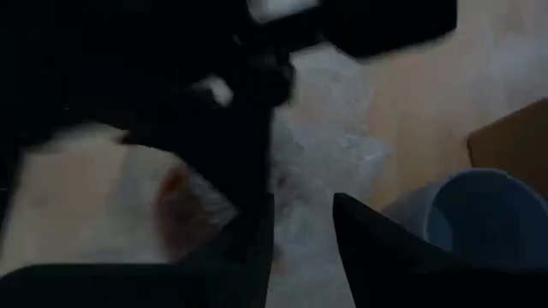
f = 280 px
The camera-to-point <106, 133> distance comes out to 28 cm.
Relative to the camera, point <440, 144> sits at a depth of 29 cm.
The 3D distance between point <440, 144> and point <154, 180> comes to 29 cm.
